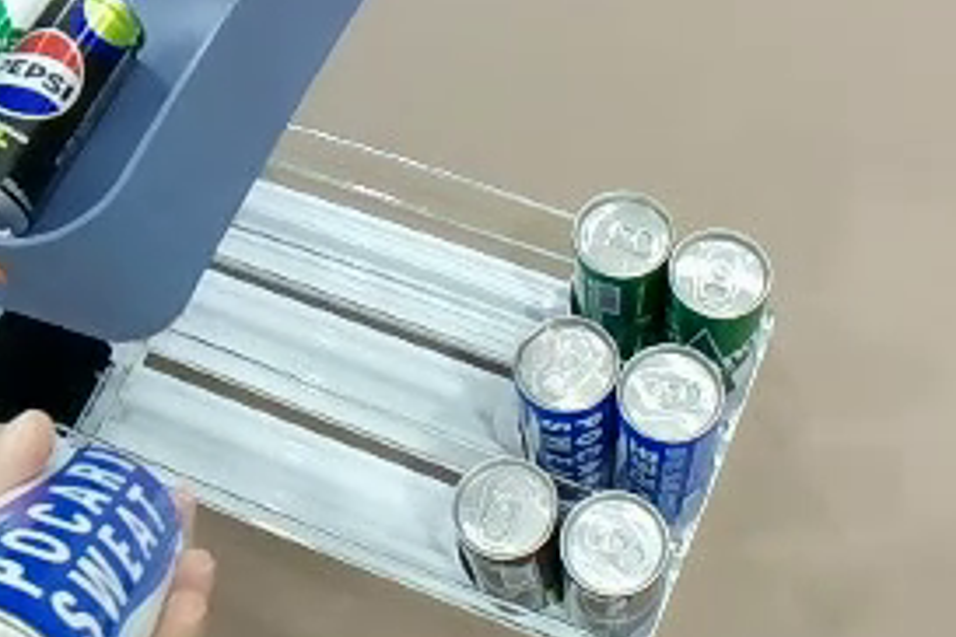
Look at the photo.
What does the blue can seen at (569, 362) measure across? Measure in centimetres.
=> 4.4
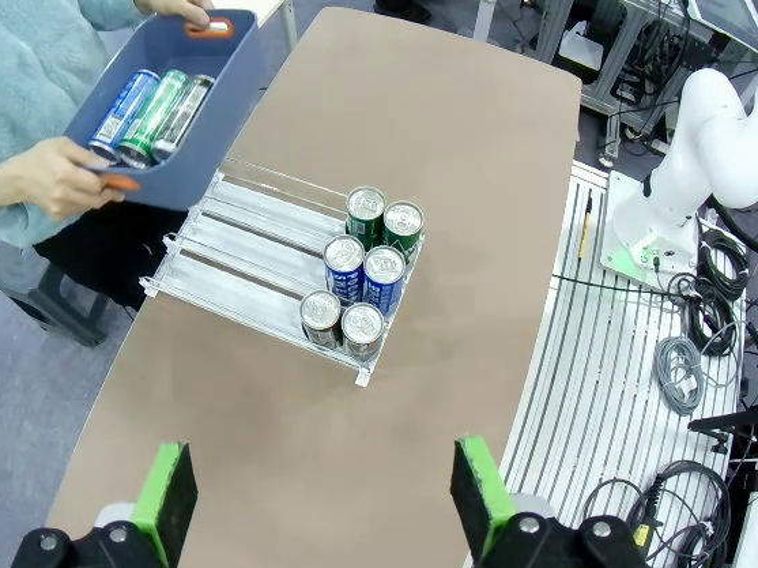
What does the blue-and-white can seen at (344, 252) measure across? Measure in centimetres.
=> 4.3
